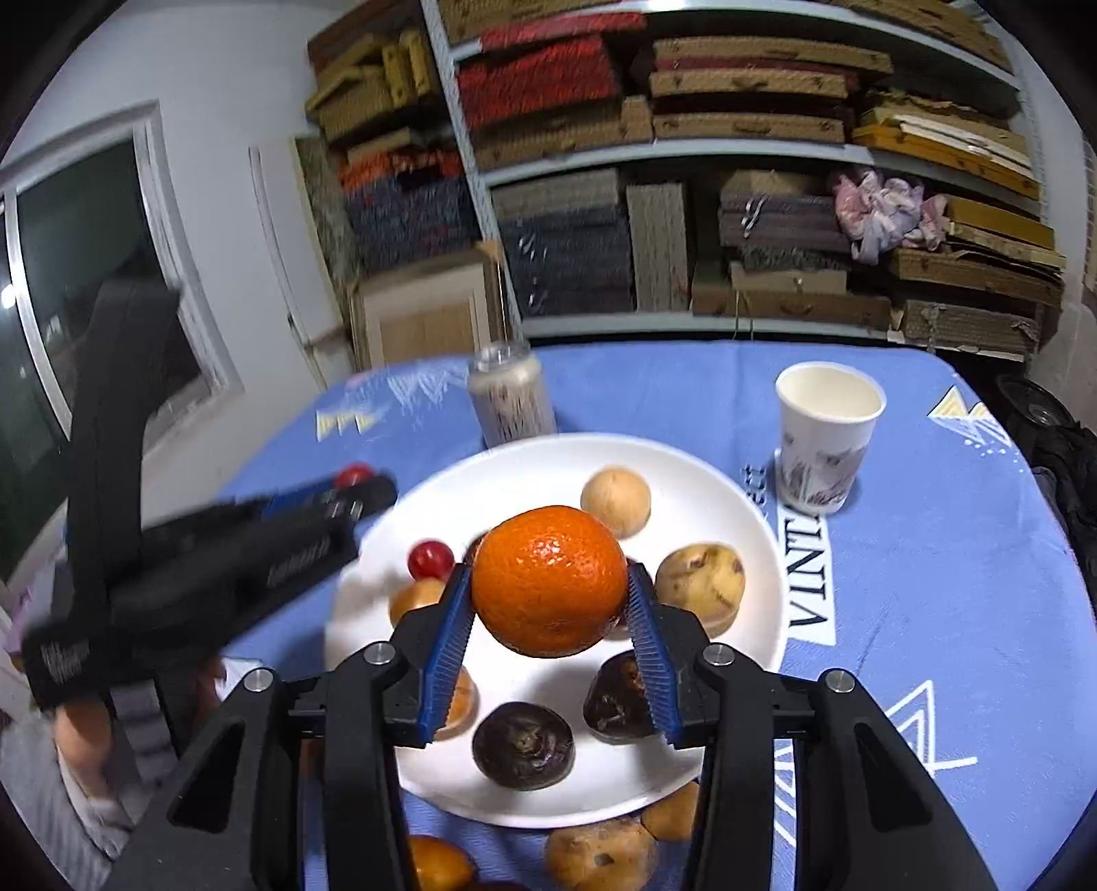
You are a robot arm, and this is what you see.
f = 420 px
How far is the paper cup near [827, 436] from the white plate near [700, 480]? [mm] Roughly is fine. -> Best guess: 86 mm.
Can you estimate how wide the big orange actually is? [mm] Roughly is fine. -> Around 43 mm, I'd say.
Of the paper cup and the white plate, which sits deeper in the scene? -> The white plate is farther.
